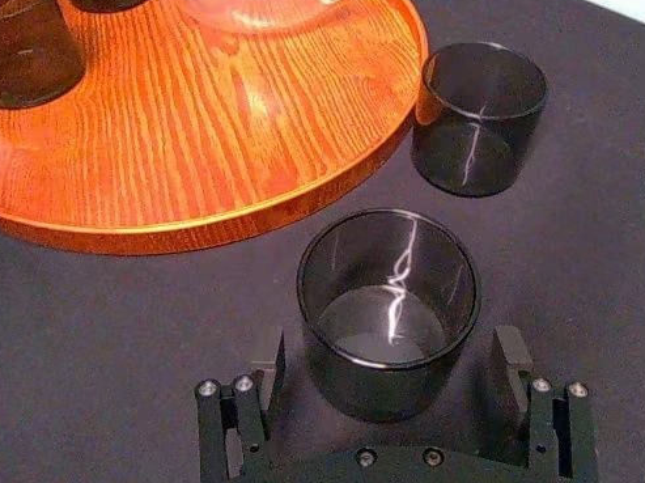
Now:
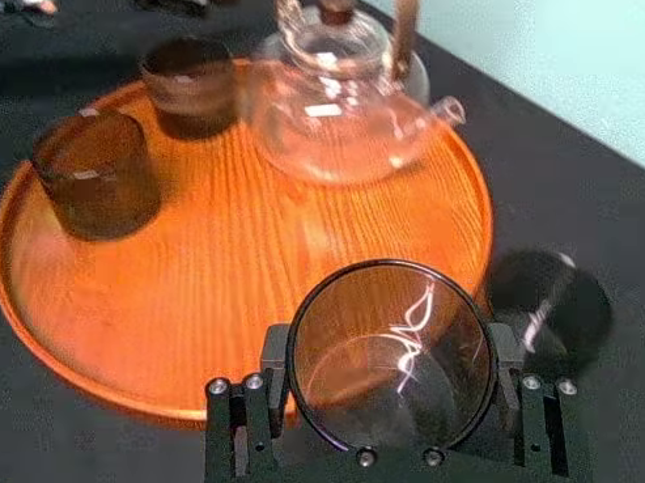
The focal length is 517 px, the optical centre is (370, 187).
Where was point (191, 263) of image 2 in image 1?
[125, 115]
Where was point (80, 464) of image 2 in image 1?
[34, 292]
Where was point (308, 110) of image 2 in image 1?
out of view
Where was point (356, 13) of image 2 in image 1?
out of view
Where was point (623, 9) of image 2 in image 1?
out of view
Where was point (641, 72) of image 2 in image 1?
out of view
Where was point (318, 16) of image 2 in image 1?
out of view
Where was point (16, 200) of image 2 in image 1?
out of view
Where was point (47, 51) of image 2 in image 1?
out of view
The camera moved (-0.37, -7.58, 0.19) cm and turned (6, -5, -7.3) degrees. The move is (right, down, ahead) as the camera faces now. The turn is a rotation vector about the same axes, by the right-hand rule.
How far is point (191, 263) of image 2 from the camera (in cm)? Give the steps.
Match in image 1: (125, 115)
Lens distortion: small
With the camera's turn undone = (125, 115) rotated by (-6, 5, 7.3) degrees = (188, 145)
Parallax in y = 145 - 263 = -118 px
Pixels from centre = 145 - 187 = -42 px
Depth = (focal length · move down - pixels from centre · move ahead) / parallax = (517 · (-7.58) - (-42) · 0.19) / (-118) = (-3918.86 - (-7.98)) / (-118) = -3910.88 / (-118) = 33.1 cm
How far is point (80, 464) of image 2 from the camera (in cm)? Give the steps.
Match in image 1: (34, 292)
Lens distortion: small
With the camera's turn undone = (34, 292) rotated by (-6, 5, 7.3) degrees = (75, 303)
Parallax in y = 303 - 464 = -161 px
Pixels from centre = 303 - 187 = 116 px
Depth = (focal length · move down - pixels from centre · move ahead) / parallax = (517 · (-7.58) - 116 · 0.19) / (-161) = (-3918.86 - 22.04) / (-161) = -3940.9 / (-161) = 24.5 cm
